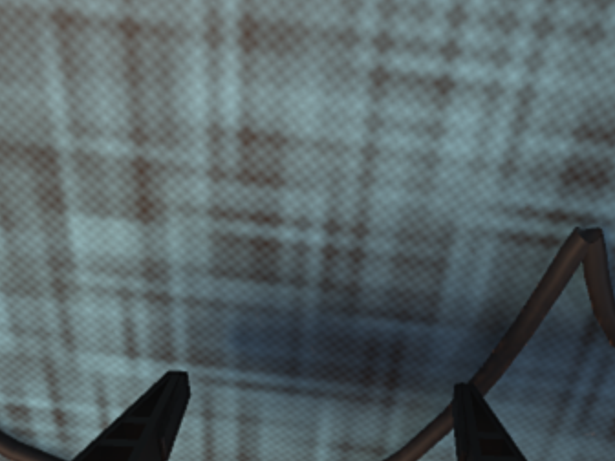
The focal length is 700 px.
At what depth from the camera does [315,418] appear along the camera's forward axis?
16.5 centimetres

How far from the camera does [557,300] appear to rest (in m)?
0.139

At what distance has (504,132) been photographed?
0.402 ft

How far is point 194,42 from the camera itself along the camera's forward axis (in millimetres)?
122

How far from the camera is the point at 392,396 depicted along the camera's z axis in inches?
6.24

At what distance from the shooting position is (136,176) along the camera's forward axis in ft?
0.450
